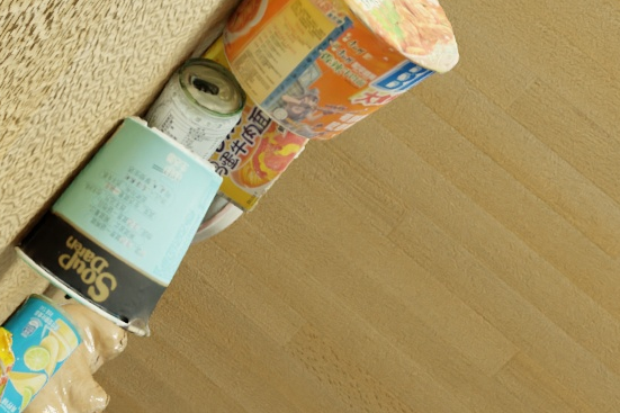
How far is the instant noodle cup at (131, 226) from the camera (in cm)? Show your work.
Opposite edges: (172, 140), (74, 298)
Actual span ≈ 12.6 cm
Span in pixels = √((172 − 74)² + (298 − 140)²) = 186 px
Focal length ≈ 1030 px
Distance = focal length × actual span / span in pixels = 1030 × 12.6 / 186 = 69.8 cm
